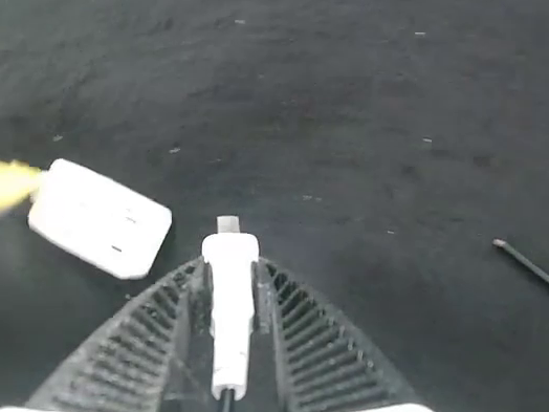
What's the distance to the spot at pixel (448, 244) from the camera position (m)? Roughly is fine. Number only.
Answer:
0.19
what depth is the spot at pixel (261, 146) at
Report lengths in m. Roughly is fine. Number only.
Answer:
0.20
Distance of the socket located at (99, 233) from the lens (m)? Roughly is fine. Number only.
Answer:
0.18
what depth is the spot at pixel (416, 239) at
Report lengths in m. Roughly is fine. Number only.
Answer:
0.19
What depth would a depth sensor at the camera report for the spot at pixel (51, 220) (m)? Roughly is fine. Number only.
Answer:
0.18
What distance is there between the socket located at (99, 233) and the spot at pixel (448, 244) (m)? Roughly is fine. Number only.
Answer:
0.14
